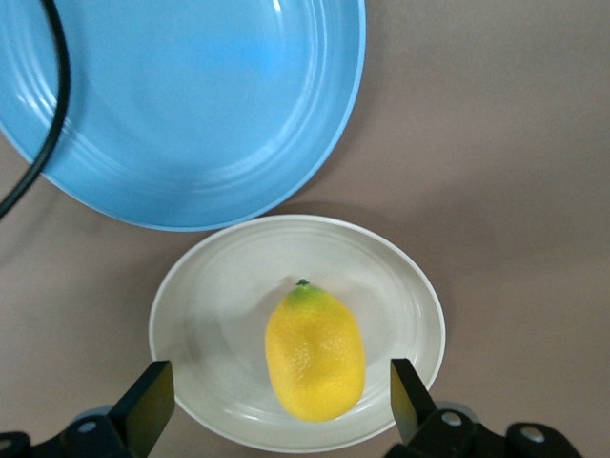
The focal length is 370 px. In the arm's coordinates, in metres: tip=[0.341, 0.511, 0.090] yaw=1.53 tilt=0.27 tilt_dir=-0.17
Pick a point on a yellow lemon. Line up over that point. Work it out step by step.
Yellow lemon: at (315, 353)
Where the gripper would land: (291, 290)
Offset right in the picture ≈ 0.015 m
Offset up in the picture ≈ -0.022 m
Picture right, in the arm's axes = (cos(yaw), sin(yaw)) = (cos(1.53), sin(1.53)) = (0.041, 0.999)
Picture up, in the arm's axes = (-sin(yaw), cos(yaw)) = (-0.999, 0.041)
Move = offset right * picture right + offset up * picture up = 0.015 * (0.041, 0.999) + (-0.022) * (-0.999, 0.041) = (0.023, 0.014) m
Target = tip + move = (0.341, 0.511) + (0.023, 0.014) = (0.364, 0.525) m
Length of the move = sqrt(0.023^2 + 0.014^2) = 0.027 m
Lined up already (within 0.02 m)? 0.027 >= 0.02, so no
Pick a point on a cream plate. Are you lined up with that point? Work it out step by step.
Cream plate: at (209, 314)
Where the gripper would land: (291, 290)
Offset right in the picture ≈ -0.058 m
Offset up in the picture ≈ -0.031 m
Picture right, in the arm's axes = (cos(yaw), sin(yaw)) = (cos(1.53), sin(1.53)) = (0.041, 0.999)
Picture up, in the arm's axes = (-sin(yaw), cos(yaw)) = (-0.999, 0.041)
Move = offset right * picture right + offset up * picture up = -0.058 * (0.041, 0.999) + (-0.031) * (-0.999, 0.041) = (0.029, -0.059) m
Target = tip + move = (0.341, 0.511) + (0.029, -0.059) = (0.370, 0.452) m
Length of the move = sqrt(0.029^2 + (-0.059)^2) = 0.066 m
Lined up (within 0.02 m)? 0.066 >= 0.02, so no
